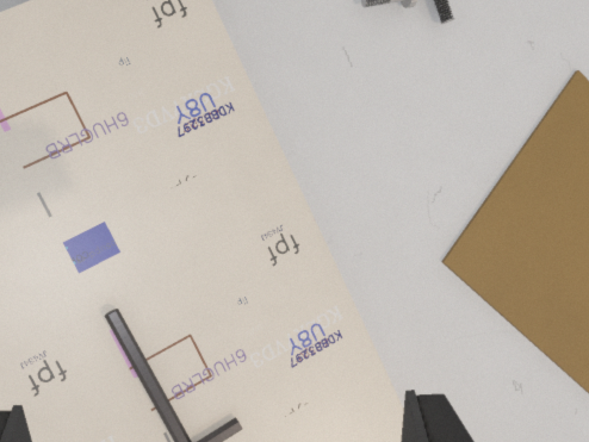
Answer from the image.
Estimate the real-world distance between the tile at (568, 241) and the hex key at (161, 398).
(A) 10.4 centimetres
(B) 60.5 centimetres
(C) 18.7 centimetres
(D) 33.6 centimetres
(C)
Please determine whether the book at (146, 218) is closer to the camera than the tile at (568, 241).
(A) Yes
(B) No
(A)
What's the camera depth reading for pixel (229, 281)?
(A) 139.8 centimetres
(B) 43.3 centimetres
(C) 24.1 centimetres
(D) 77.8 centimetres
(C)
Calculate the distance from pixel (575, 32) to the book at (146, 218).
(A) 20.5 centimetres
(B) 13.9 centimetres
(A)
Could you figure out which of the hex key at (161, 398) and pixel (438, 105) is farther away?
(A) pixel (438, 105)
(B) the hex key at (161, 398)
(A)
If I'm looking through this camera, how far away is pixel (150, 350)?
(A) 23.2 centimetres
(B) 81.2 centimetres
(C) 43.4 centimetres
(A)
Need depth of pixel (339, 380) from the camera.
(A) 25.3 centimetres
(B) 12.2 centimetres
(A)
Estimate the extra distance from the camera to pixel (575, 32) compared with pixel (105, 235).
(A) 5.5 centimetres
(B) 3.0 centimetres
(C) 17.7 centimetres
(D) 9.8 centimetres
(D)
